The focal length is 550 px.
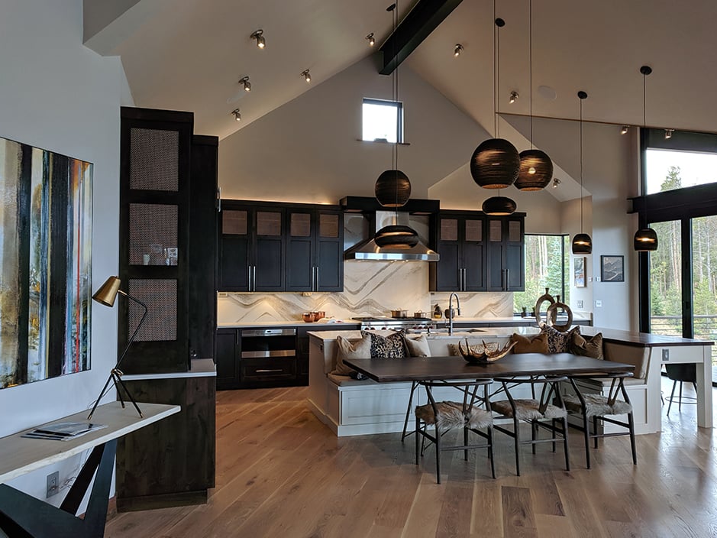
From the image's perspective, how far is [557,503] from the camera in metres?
3.58

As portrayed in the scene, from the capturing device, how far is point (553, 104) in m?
6.81

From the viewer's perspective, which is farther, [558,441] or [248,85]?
[248,85]

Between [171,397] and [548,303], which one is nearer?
[171,397]

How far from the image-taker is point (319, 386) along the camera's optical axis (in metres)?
5.86

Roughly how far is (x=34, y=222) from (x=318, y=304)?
566 centimetres

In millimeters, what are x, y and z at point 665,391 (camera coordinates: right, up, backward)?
(4192, -1673, -7433)

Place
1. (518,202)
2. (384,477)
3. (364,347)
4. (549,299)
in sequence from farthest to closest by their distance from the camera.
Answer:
(518,202) > (549,299) > (364,347) > (384,477)

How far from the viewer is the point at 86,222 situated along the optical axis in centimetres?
318

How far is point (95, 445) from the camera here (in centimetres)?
245

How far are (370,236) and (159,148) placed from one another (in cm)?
487

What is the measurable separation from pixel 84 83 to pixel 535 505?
12.6 ft

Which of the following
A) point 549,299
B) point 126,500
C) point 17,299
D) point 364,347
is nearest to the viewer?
point 17,299

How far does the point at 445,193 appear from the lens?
903 centimetres

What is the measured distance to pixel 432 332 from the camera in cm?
675

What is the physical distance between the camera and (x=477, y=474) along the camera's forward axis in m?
4.15

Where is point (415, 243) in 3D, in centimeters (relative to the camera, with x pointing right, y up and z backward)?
(52, 23, -492)

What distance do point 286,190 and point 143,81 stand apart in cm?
390

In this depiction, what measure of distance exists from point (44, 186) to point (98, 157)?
21.4 inches

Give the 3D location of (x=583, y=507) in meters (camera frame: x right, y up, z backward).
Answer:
(1.45, -1.54, -3.53)

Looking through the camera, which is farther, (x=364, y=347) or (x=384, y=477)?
(x=364, y=347)

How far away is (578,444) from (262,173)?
18.0 feet

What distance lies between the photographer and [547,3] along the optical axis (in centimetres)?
525
